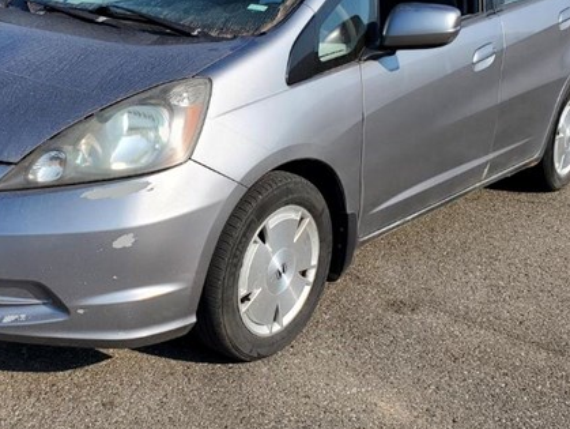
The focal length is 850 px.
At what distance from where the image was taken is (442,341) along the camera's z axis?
3.40 m

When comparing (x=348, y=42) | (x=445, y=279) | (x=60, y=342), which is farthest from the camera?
(x=445, y=279)

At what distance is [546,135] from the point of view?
15.8ft

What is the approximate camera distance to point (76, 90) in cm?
274

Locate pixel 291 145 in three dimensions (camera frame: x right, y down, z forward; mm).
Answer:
(23, -238, 2923)

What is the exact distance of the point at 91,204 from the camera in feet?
8.33

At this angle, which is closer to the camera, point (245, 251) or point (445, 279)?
point (245, 251)

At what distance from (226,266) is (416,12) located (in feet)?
4.12

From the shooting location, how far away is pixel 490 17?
4.08m

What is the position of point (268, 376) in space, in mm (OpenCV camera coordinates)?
(-60, 565, 3067)

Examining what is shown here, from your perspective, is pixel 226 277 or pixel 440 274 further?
pixel 440 274

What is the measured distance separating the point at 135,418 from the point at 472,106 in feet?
6.92

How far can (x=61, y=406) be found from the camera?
2.80 metres

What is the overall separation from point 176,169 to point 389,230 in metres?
1.36

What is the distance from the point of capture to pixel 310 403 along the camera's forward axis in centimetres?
292

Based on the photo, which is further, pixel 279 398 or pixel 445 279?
pixel 445 279

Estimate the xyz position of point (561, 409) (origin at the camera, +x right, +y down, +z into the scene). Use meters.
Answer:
(0.92, 0.64, 3.00)

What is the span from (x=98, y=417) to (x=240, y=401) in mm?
469

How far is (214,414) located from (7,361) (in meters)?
0.79

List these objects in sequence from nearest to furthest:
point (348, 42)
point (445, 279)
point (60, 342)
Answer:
point (60, 342) → point (348, 42) → point (445, 279)

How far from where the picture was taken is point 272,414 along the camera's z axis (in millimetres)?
2849

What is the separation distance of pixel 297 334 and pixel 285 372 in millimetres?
207

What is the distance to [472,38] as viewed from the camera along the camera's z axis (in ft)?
12.8
